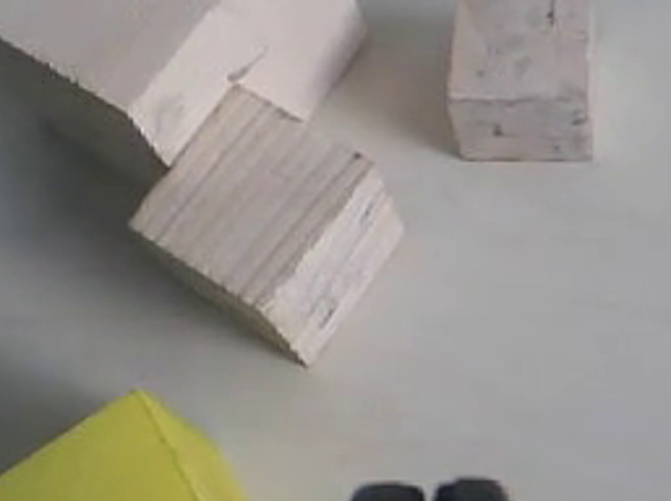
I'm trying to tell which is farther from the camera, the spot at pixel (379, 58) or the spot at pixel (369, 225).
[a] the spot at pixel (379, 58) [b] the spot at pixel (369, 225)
[a]
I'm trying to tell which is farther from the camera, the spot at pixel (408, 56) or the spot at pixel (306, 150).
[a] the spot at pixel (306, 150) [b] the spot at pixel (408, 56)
[b]
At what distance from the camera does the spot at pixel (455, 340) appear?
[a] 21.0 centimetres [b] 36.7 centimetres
[b]
